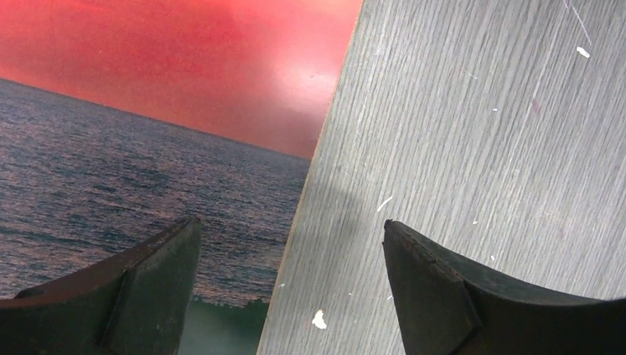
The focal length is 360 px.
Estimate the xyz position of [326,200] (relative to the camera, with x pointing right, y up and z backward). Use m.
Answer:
(0.006, -0.010, -0.165)

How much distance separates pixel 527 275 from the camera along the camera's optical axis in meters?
0.200

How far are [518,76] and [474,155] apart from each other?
0.043 m

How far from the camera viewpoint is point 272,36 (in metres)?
0.143

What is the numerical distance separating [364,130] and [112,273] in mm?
115

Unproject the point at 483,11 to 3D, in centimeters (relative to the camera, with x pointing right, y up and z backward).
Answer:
(7.7, 7.5, -16.7)

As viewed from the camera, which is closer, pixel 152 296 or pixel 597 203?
pixel 152 296

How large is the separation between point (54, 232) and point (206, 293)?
0.064 meters

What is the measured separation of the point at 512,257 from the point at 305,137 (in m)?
0.132

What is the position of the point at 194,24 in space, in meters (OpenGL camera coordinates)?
(-0.045, 0.058, -0.136)

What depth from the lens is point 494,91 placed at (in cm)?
17.6

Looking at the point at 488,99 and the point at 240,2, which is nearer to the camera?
the point at 240,2

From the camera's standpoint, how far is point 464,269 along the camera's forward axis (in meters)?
0.093

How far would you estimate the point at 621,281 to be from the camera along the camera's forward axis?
0.713ft

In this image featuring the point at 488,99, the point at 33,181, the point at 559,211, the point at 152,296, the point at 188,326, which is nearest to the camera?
the point at 152,296

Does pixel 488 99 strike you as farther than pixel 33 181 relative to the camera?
Yes

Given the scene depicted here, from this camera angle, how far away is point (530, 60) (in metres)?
0.177

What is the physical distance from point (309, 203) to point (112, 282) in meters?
0.095

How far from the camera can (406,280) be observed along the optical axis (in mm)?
120

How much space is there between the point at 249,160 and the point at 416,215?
85 millimetres

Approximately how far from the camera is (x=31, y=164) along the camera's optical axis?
0.129 meters

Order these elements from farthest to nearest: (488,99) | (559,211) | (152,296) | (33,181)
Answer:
(559,211)
(488,99)
(33,181)
(152,296)

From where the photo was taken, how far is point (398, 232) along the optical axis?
0.130 meters
